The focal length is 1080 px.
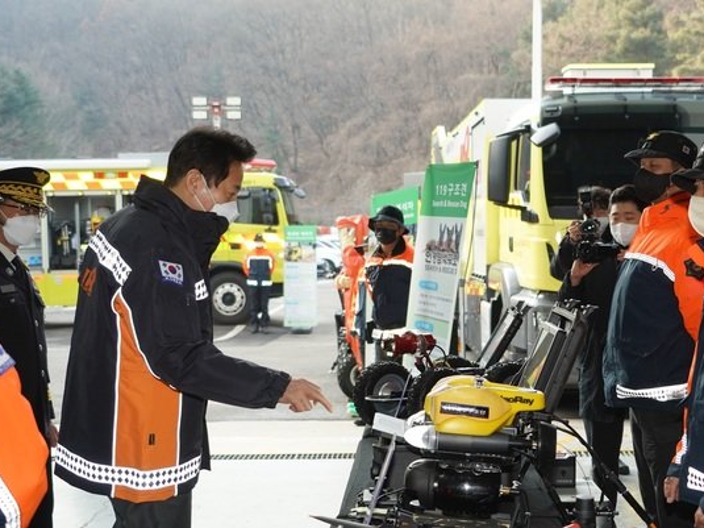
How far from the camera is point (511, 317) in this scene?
6177mm

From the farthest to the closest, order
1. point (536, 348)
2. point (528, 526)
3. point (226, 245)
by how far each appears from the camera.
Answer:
point (226, 245)
point (536, 348)
point (528, 526)

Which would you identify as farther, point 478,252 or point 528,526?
point 478,252

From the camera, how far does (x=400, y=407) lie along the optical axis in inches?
231

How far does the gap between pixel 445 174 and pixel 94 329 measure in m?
5.01

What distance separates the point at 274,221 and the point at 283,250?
96 cm

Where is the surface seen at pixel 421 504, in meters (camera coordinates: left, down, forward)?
(-0.28, 0.97, 4.36)

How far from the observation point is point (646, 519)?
4277 millimetres

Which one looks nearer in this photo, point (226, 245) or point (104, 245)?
point (104, 245)

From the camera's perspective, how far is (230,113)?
30204mm

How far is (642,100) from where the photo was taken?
932 cm

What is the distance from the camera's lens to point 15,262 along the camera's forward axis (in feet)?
15.0

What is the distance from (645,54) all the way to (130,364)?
62155mm

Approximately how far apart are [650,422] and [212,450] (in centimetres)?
442

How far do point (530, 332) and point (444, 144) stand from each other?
9.13 metres

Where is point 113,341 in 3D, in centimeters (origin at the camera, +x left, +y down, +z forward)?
(72, 23, 326)

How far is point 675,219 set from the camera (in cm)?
452

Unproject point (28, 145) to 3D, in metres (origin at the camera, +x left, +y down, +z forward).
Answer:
(22.39, -8.19, 75.06)

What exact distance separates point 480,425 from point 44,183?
7.35ft

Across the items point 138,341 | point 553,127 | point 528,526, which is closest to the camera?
point 138,341

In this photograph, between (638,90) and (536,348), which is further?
(638,90)

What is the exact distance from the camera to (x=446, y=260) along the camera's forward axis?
25.5 ft

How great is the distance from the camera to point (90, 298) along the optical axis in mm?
3323
